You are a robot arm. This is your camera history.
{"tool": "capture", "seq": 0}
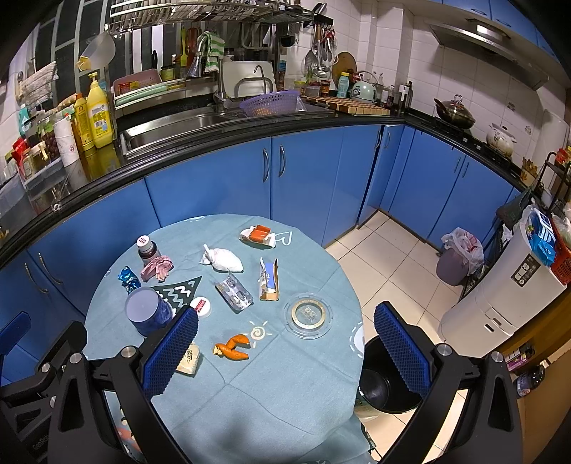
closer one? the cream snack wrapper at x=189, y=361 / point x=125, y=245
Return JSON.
{"estimate": "cream snack wrapper at x=189, y=361"}
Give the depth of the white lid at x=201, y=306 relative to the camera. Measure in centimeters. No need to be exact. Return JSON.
{"estimate_cm": 35}
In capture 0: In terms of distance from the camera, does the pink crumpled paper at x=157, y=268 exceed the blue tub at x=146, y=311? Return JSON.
{"estimate": true}
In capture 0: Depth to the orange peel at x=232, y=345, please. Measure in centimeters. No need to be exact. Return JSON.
{"estimate_cm": 30}
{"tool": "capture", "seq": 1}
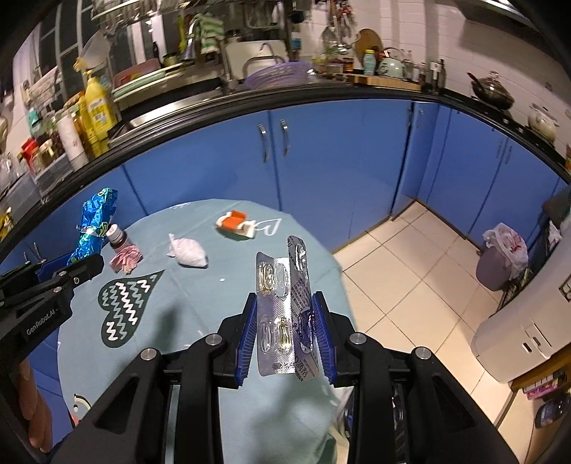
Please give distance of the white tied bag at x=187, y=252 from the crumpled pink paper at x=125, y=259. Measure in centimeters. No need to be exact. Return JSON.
{"estimate_cm": 14}
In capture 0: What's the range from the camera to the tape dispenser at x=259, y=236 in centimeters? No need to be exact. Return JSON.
{"estimate_cm": 45}
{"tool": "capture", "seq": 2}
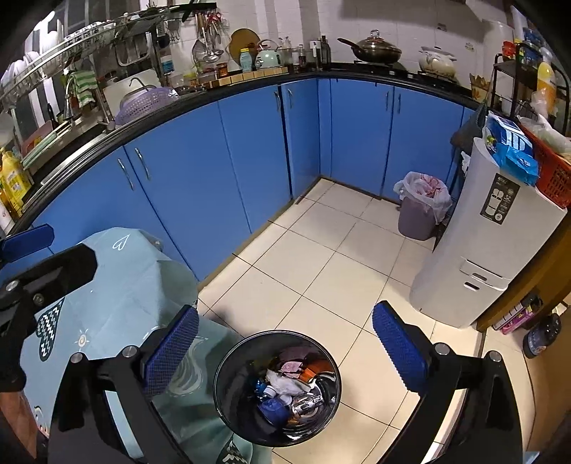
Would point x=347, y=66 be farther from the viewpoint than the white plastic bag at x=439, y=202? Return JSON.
{"estimate": true}
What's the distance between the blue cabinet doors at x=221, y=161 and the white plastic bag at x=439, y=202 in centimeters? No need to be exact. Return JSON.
{"estimate_cm": 101}
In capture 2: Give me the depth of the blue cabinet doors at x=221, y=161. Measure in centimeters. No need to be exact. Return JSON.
{"estimate_cm": 80}
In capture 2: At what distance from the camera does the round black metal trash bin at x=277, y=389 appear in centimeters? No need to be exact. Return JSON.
{"estimate_cm": 47}
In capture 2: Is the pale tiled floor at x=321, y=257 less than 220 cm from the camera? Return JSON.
{"estimate": true}
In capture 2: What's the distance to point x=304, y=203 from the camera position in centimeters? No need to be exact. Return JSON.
{"estimate_cm": 137}
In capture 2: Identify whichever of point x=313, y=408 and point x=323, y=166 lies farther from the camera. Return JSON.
{"estimate": "point x=323, y=166"}
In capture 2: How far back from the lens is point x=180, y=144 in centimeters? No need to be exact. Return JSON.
{"estimate_cm": 62}
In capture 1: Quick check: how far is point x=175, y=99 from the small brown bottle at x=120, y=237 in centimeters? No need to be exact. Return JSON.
{"estimate_cm": 72}
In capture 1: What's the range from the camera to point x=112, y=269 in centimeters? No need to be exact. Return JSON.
{"estimate_cm": 33}
